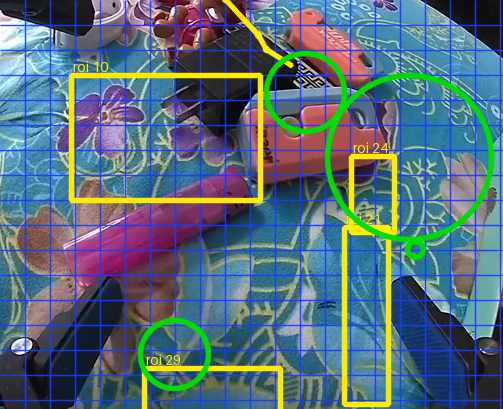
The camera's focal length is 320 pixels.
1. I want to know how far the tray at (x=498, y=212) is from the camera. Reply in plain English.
Roughly 13.6 centimetres from the viewpoint.
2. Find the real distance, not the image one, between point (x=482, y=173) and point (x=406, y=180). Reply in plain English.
The distance is about 7.4 centimetres.
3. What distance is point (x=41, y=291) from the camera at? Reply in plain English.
Depth: 10.5 centimetres.
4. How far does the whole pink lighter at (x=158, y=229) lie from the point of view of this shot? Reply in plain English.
Somewhere near 11.8 centimetres.
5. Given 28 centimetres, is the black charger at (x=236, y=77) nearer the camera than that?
yes
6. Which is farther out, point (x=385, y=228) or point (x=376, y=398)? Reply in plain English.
Point (x=385, y=228) is farther.
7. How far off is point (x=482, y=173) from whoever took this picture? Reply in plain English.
The depth is 17.5 centimetres.
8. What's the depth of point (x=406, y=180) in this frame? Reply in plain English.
That's 16.0 centimetres.
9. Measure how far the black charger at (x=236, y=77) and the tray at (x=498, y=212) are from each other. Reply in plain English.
15.6 centimetres
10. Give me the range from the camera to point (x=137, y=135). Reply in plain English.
Estimated at 14.4 centimetres.
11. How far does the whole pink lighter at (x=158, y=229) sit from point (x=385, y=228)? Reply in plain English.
About 10.3 centimetres.
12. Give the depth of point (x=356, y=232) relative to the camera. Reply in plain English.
I'd estimate 14.0 centimetres.
